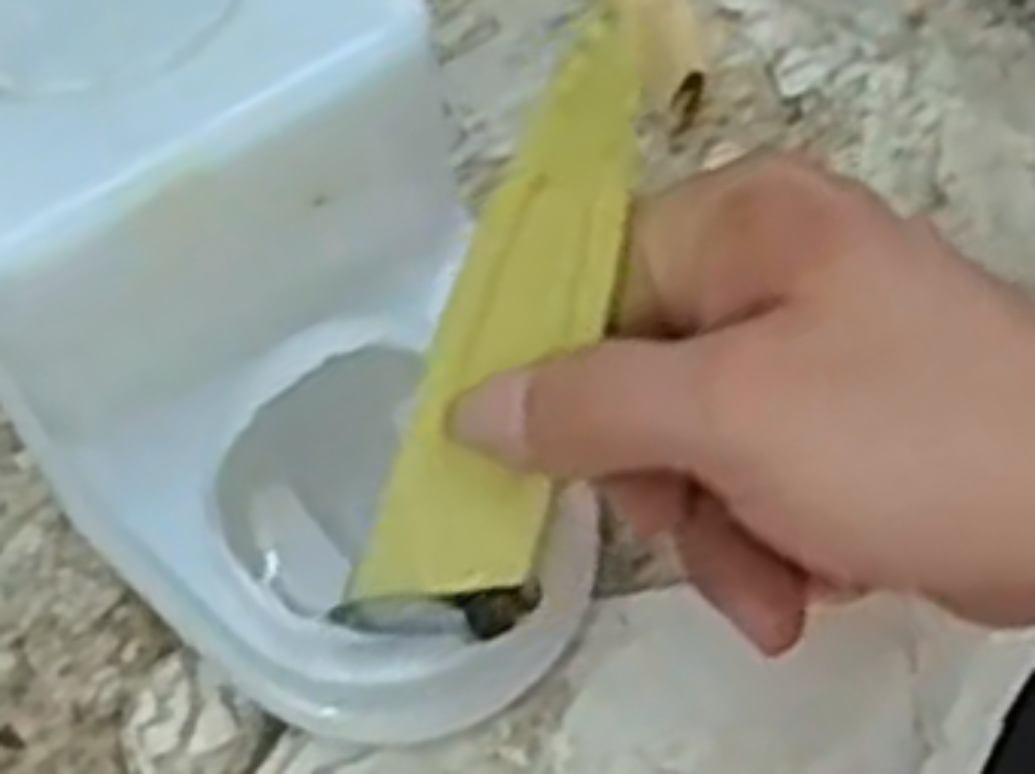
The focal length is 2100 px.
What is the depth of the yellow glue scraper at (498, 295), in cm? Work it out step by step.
Opposite edges: (604, 16), (400, 622)
Real size ≈ 12.0 cm
Size in pixels = √((604 − 400)² + (622 − 16)²) = 639 px
Distance = focal length × real size ÷ size in pixels = 2100 × 12.0 ÷ 639 = 39.4 cm
